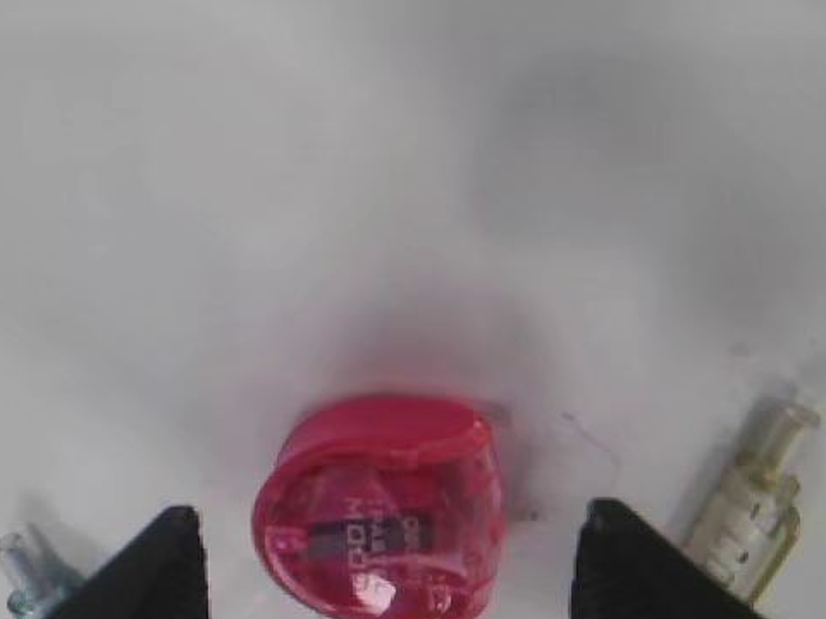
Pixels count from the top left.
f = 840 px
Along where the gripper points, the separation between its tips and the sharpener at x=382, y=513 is 1.1cm.
